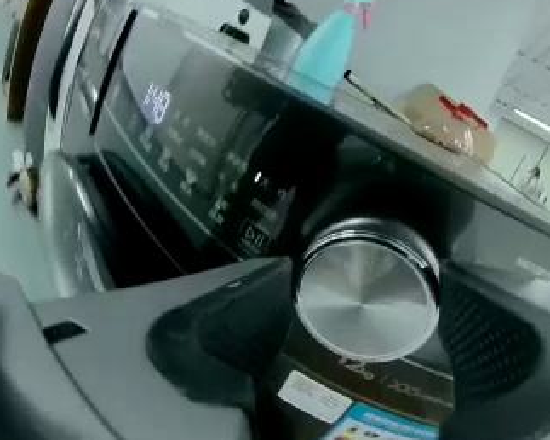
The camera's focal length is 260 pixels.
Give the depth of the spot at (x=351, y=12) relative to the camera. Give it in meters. 0.319 m.
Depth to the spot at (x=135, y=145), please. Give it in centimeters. Somewhere near 19.5 cm.
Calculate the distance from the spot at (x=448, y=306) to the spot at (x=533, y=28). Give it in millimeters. Just about 3925 mm.
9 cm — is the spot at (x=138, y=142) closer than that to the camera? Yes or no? No
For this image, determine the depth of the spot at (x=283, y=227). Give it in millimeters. Maybe 133 mm.
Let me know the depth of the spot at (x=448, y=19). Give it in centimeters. Approximately 97.2 cm.
